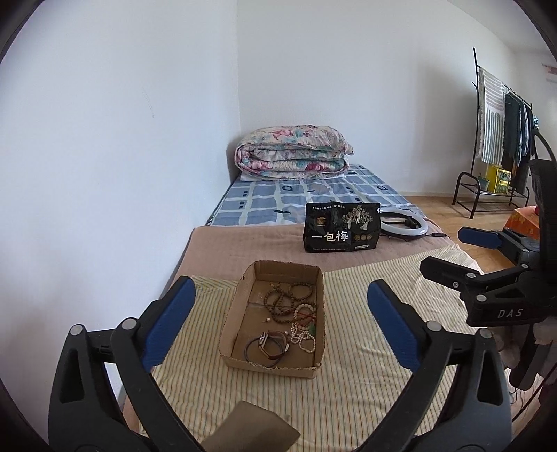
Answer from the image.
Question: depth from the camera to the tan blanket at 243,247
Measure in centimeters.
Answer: Around 67 cm.

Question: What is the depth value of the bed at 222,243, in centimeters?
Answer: 69 cm, roughly.

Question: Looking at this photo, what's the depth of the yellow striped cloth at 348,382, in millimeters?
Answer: 280 mm, roughly.

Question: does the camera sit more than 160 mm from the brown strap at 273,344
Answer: Yes

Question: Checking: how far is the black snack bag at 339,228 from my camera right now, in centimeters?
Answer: It's roughly 62 cm from the lens.

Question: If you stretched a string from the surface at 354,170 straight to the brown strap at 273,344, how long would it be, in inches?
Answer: My estimate is 59 in.

